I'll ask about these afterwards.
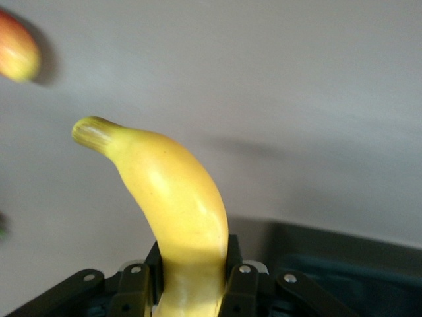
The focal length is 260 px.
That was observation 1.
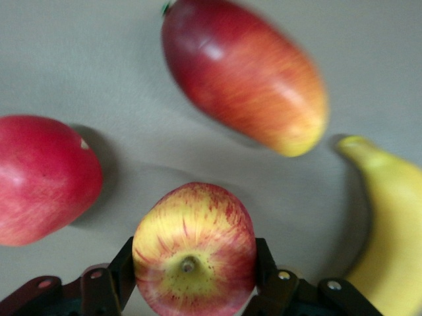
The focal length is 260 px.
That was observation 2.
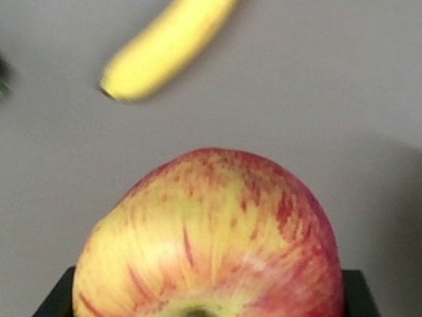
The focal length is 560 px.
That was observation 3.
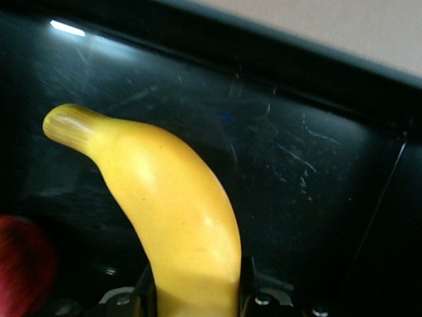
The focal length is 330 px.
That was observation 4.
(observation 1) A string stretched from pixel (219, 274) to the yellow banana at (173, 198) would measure 1.8 inches.
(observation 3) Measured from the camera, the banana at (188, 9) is 16.3 inches away.
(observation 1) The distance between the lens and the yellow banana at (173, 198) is 4.9 inches.
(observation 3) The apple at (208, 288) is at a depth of 4.8 inches.
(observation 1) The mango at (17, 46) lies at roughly 10.4 inches from the camera.
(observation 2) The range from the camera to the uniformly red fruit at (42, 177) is 5.2 inches.
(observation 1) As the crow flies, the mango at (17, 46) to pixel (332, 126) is 14.2 inches.
